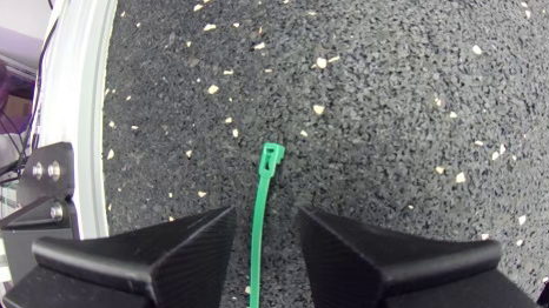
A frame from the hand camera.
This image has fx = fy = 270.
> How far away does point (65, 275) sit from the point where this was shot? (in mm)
31 millimetres
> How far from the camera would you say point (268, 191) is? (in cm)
12.2 centimetres
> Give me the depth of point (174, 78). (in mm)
145 millimetres
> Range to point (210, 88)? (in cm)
13.6 centimetres
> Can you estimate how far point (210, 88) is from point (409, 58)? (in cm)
10.0 centimetres
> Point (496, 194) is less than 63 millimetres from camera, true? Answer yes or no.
No
